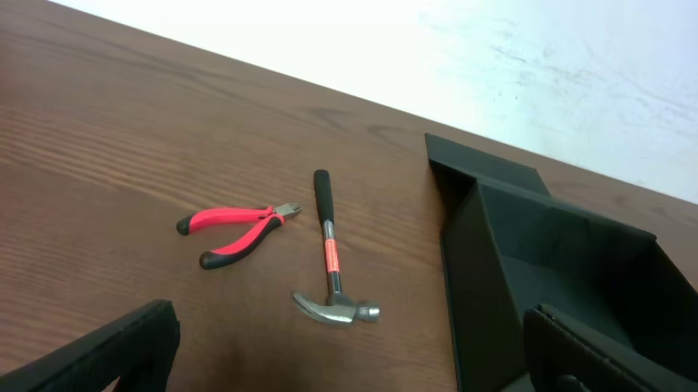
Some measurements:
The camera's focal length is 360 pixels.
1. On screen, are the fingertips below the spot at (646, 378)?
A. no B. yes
A
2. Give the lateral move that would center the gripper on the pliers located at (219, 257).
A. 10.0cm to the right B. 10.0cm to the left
B
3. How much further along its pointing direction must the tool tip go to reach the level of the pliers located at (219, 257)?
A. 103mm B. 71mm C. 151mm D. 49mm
C
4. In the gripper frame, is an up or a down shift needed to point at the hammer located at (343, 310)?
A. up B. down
B
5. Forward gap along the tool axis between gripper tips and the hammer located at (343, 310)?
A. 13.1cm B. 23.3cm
A
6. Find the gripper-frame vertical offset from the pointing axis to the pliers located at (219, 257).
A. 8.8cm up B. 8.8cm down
B
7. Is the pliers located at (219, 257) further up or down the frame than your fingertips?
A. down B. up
B
